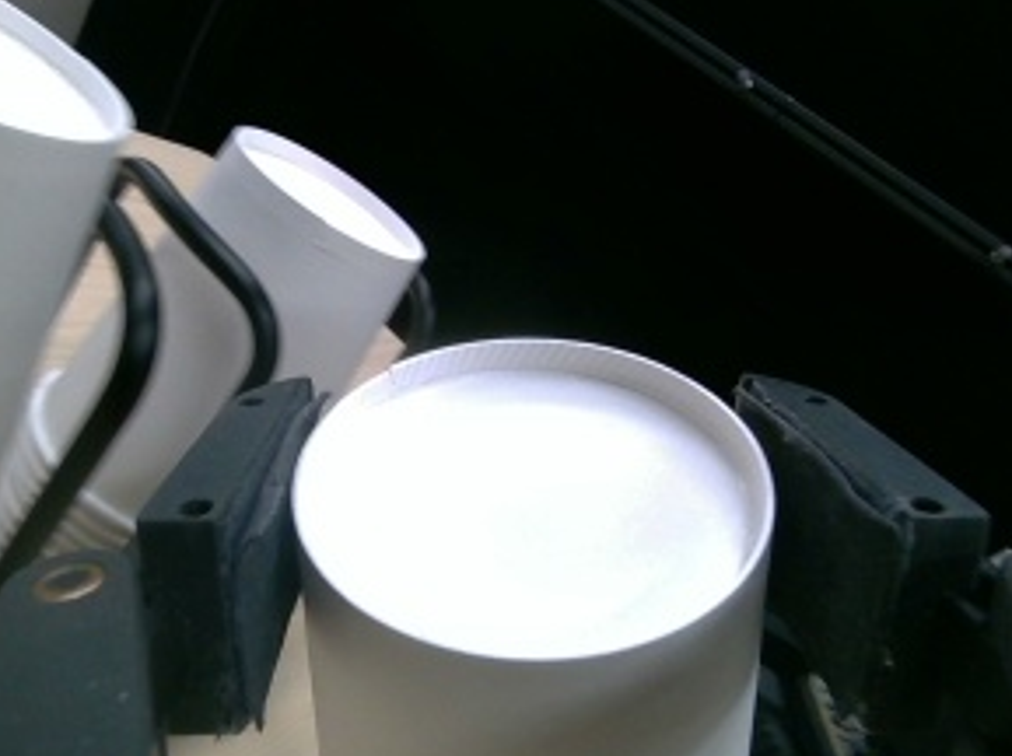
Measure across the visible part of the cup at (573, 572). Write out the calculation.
Actual size ≈ 4.8 cm
Edges: (306, 572), (765, 572)
Size in the image = 765 - 306 = 459 px
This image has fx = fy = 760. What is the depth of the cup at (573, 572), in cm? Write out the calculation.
Depth = focal length * actual size / size in the image = 760 * 4.8 / 459 = 7.9 cm
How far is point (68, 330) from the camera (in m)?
0.33
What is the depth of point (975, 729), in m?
0.07
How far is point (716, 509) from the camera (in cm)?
8.5
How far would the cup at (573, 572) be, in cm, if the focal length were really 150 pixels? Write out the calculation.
Depth = focal length * actual size / size in the image = 150 * 4.8 / 459 = 1.6 cm
